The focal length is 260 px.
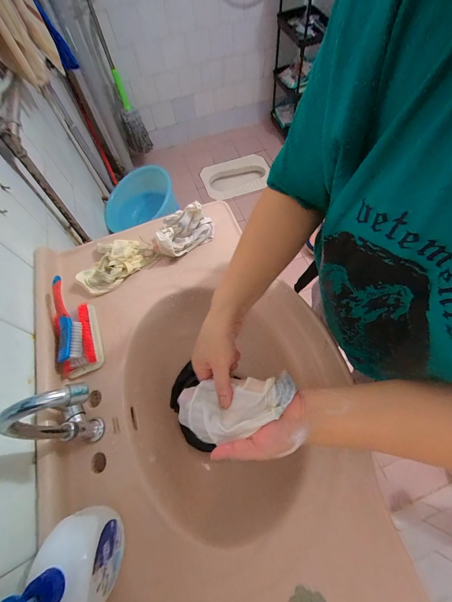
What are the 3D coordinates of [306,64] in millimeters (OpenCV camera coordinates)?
(455, -1343, 1448)

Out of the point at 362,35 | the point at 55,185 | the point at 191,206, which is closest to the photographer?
the point at 362,35

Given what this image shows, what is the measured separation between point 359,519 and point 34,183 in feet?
2.863

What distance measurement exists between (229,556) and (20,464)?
30.2cm

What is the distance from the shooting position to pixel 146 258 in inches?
21.33

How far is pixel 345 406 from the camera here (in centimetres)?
29.3

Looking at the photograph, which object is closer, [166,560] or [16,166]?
[166,560]

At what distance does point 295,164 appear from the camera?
29.8 centimetres

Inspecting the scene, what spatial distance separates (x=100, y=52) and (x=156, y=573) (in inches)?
64.72

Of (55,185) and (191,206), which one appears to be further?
(55,185)

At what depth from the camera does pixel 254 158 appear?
67.04 inches

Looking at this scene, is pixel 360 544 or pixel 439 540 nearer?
pixel 360 544

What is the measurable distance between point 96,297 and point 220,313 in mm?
312

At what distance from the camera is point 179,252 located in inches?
20.59

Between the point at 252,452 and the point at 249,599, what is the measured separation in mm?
200

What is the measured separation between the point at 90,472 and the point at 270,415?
11.85 inches

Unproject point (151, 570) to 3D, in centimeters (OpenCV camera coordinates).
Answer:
(-9.8, 35.3, 33.5)

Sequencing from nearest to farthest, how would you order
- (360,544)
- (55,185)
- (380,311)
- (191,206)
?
(380,311)
(360,544)
(191,206)
(55,185)

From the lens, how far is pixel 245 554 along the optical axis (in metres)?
0.334

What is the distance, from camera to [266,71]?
168.6cm

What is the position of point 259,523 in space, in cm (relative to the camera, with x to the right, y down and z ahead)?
(4.6, 30.3, 34.8)

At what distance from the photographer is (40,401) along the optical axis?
0.242m

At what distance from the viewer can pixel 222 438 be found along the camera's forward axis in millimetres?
311
